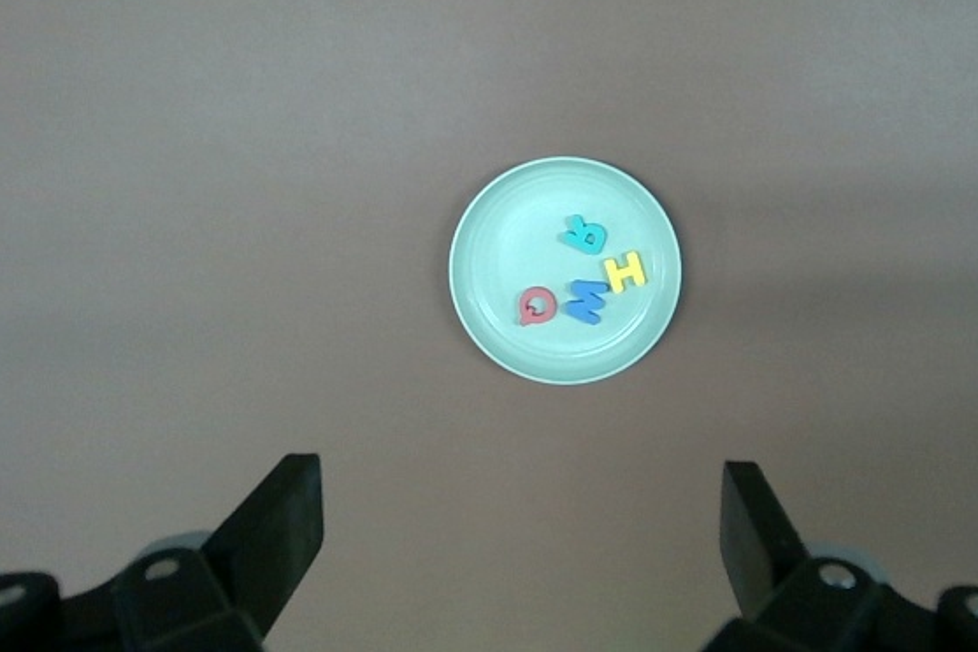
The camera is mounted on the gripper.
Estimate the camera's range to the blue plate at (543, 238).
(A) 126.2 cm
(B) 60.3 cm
(B)
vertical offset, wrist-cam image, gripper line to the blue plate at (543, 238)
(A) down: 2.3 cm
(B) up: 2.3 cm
(B)
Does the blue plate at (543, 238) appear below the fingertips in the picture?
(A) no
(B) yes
(A)
